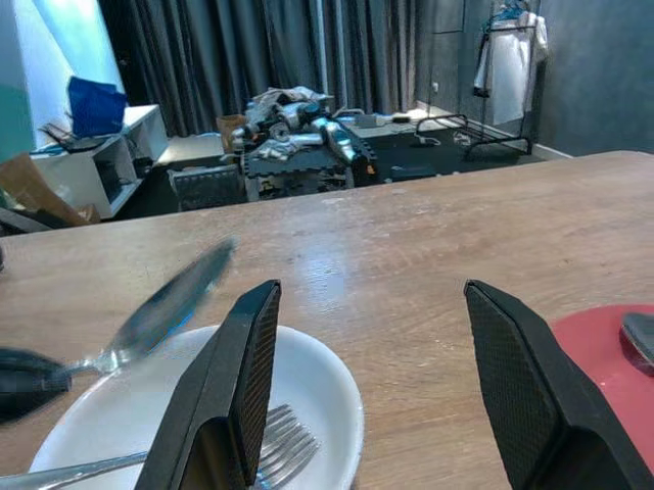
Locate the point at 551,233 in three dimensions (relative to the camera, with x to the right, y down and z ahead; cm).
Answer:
(22.6, -0.6, 41.4)

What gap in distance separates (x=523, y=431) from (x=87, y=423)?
0.197m

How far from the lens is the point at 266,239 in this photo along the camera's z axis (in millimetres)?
456

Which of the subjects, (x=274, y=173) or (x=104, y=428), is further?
(x=274, y=173)

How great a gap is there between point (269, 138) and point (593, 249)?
143.3 centimetres

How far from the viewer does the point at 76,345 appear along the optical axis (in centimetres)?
31.2

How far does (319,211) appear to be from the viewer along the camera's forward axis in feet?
1.691

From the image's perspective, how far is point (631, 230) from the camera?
0.406 m

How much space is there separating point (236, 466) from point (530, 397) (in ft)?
0.173

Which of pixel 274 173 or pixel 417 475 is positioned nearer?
pixel 417 475

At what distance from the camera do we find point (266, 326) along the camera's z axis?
8.9 centimetres

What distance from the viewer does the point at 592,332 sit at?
260 millimetres

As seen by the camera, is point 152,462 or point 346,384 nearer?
point 152,462

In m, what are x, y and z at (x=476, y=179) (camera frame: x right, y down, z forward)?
(0.209, -0.083, 0.574)

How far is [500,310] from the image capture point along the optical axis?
0.295 ft

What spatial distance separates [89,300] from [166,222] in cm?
17.1

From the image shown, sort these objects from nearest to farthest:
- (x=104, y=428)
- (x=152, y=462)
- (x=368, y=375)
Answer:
(x=152, y=462), (x=104, y=428), (x=368, y=375)

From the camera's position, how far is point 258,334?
82mm

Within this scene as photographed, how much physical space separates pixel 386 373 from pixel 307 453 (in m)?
0.089

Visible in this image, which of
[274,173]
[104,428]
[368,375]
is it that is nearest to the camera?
[104,428]

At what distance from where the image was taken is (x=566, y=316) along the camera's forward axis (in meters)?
0.284

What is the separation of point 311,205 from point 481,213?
208mm

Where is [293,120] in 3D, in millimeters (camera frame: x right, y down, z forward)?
(-134, -484, 1694)
